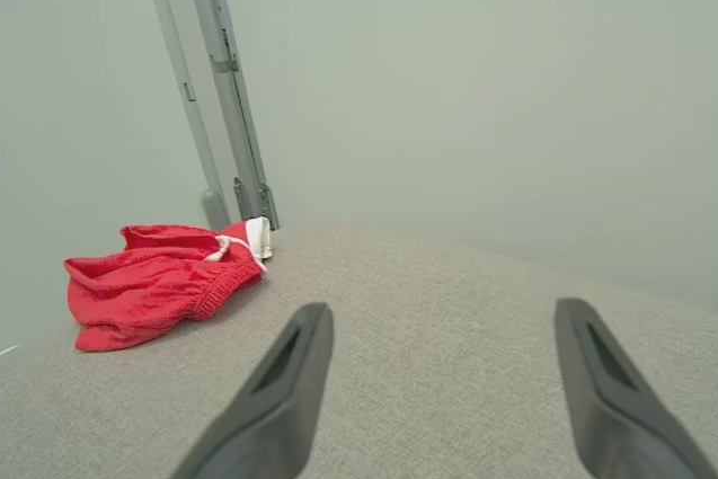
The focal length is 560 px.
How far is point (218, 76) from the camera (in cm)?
111.7
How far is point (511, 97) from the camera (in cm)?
79.1
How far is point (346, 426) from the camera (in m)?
0.337
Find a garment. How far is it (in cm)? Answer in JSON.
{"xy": [158, 282], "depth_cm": 45.8}
